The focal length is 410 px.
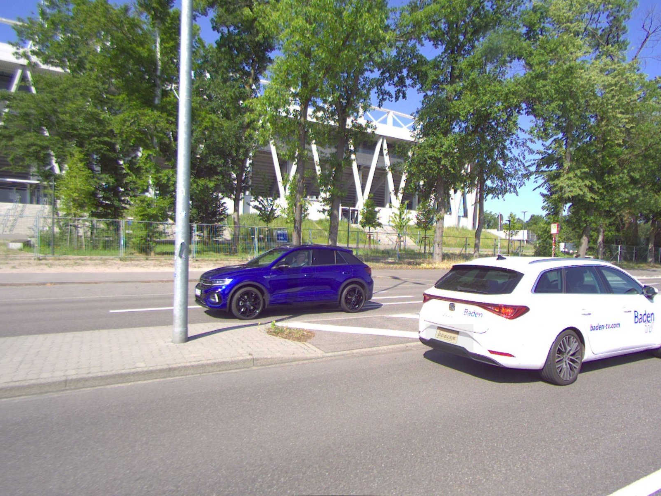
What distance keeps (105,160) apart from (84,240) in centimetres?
699

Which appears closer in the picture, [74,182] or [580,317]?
[580,317]

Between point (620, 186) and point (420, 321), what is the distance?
37.4m

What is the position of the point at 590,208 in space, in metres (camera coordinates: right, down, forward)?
(22.22, -3.21, 34.31)

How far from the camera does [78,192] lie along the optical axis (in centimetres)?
2666

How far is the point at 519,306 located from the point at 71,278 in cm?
1412

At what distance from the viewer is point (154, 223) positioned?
81.7ft

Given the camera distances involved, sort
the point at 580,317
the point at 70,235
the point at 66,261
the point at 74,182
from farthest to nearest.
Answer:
the point at 70,235 → the point at 74,182 → the point at 66,261 → the point at 580,317

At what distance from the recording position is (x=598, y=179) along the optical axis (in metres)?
33.2

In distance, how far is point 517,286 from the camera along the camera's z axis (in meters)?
4.33

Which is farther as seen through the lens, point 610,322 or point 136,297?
point 136,297

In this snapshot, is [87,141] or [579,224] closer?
[87,141]

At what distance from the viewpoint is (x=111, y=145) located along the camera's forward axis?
104 feet

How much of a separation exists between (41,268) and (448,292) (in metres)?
16.6

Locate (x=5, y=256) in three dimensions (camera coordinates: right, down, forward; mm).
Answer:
(-14728, 368, 18812)

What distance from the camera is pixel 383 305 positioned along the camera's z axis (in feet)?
14.7

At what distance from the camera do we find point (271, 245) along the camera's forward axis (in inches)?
1447

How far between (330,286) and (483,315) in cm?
548

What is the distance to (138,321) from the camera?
7769 millimetres

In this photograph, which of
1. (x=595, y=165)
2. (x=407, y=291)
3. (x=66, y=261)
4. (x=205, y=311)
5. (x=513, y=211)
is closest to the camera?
(x=407, y=291)

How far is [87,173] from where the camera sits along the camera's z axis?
101 ft

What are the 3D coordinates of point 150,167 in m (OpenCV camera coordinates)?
(-10.75, -4.62, 24.58)

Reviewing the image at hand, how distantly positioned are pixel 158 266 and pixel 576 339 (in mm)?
16783
